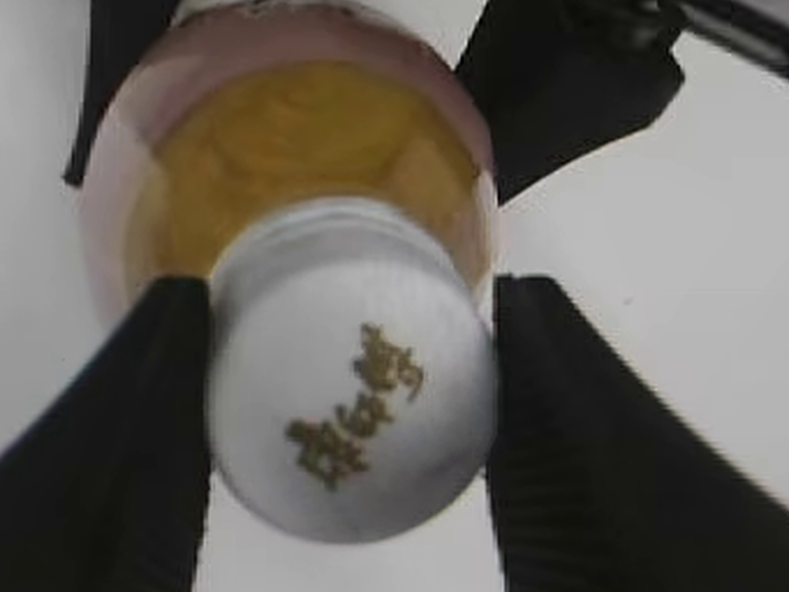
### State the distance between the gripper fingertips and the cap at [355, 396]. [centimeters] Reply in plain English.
My estimate: 1.7 cm.

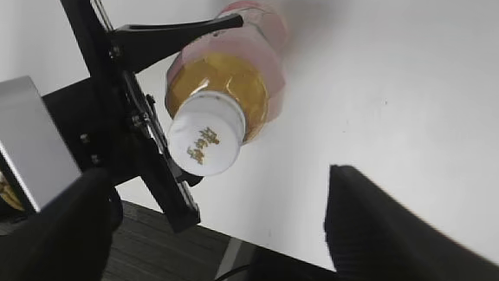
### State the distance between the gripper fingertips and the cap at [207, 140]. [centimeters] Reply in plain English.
My estimate: 4.8 cm.

